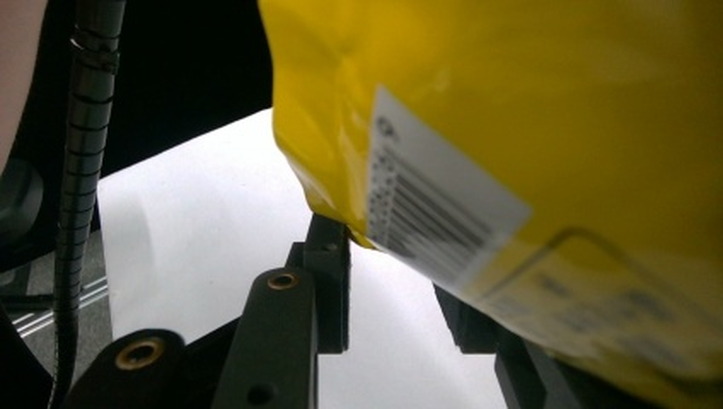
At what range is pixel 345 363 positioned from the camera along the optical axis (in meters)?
0.205

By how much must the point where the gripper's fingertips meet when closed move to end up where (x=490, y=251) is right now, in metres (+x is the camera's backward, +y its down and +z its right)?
(0.057, 0.000, 0.010)

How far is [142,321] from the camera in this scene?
0.244m

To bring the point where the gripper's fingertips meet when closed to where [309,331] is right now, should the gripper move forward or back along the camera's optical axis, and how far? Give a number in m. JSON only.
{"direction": "back", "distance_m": 0.050}

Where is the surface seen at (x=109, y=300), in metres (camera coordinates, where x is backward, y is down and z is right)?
(-0.260, 0.068, -0.177)

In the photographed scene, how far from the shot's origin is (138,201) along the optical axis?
330 mm

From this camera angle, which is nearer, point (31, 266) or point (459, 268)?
point (459, 268)

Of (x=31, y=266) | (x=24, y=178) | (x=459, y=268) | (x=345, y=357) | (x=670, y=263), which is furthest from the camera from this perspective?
(x=31, y=266)

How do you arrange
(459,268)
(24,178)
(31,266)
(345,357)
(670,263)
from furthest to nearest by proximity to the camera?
(31,266)
(24,178)
(345,357)
(459,268)
(670,263)

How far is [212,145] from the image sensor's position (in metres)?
0.375

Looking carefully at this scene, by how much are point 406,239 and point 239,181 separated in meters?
0.287

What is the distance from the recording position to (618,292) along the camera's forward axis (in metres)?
0.046

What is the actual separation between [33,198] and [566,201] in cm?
30.9

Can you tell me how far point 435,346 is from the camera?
20.4cm

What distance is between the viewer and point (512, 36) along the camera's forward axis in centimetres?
4.1

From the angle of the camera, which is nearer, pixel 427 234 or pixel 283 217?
pixel 427 234

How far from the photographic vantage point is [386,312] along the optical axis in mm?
223

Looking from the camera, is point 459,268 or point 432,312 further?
point 432,312

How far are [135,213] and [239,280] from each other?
0.449ft

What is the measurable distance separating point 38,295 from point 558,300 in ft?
4.879

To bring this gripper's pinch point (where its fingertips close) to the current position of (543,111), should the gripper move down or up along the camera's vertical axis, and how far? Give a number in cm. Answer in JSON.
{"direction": "up", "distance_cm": 1.7}

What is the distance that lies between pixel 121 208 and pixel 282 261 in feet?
0.574

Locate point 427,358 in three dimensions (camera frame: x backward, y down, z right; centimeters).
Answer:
(-20.0, 8.4, 3.6)

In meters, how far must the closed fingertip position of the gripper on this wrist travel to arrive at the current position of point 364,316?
0.127

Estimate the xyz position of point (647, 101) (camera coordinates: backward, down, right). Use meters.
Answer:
(-0.036, -0.010, 0.028)

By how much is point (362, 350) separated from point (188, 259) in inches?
5.94

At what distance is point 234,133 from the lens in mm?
383
